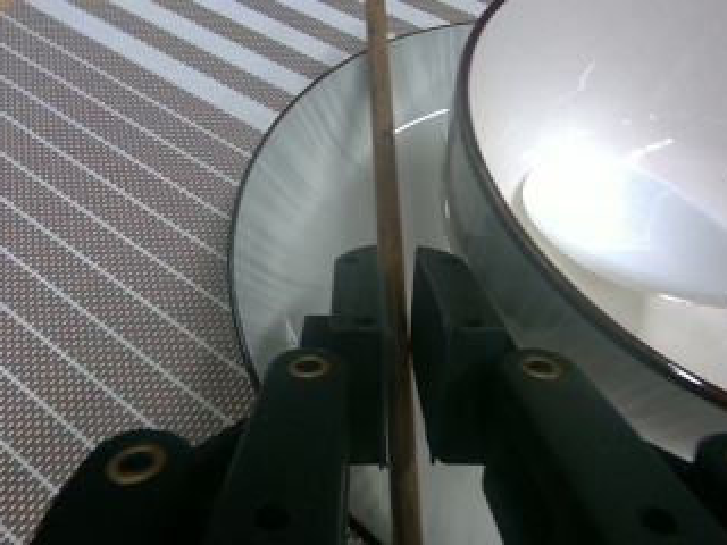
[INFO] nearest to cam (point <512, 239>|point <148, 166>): point <512, 239>
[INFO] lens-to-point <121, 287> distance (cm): 15.0
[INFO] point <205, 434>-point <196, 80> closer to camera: point <205, 434>
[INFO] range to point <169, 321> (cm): 14.5
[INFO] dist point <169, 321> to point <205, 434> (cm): 3.6
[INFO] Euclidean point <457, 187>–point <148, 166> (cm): 12.5
